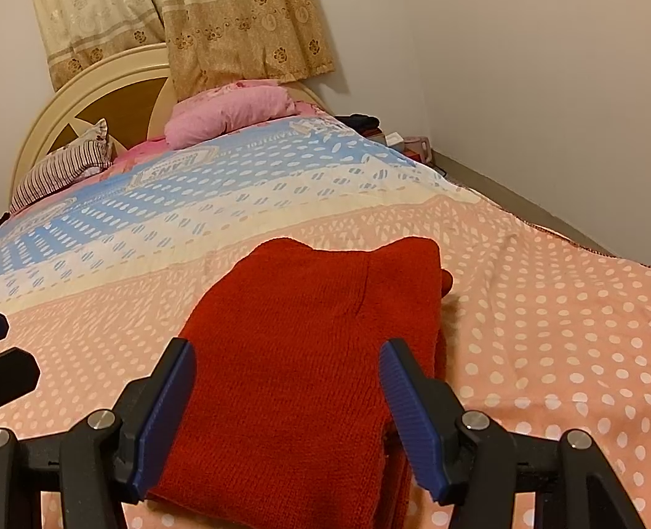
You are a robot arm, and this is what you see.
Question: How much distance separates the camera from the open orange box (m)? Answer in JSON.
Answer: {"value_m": null}

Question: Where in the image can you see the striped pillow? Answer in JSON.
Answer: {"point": [66, 170]}

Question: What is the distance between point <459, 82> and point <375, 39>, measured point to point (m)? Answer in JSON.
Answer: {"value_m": 0.54}

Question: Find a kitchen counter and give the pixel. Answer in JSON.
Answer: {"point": null}

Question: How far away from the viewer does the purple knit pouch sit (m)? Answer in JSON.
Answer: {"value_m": null}

